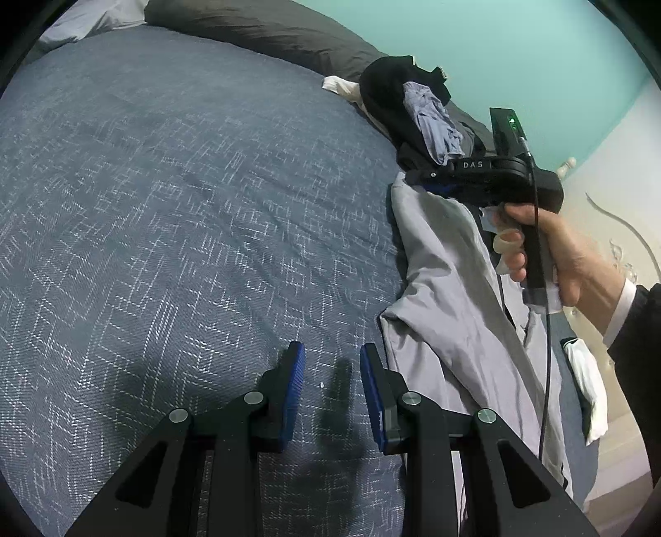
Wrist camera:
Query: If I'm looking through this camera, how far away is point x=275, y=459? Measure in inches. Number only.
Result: 3.7
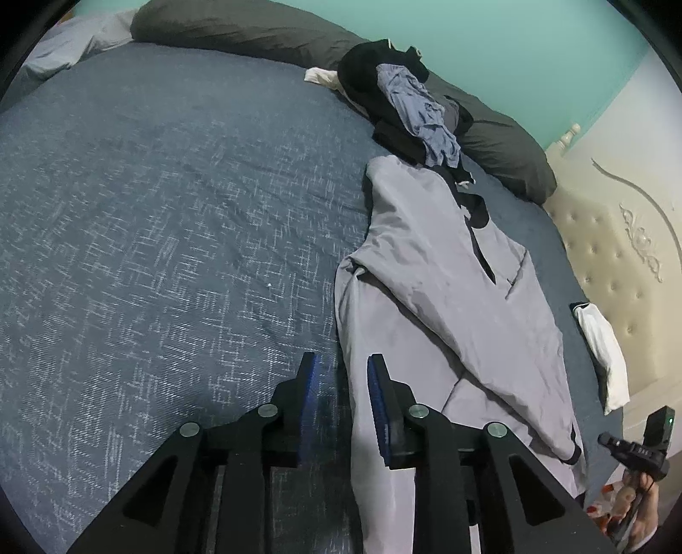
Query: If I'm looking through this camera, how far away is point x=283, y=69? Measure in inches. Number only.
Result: 19.2
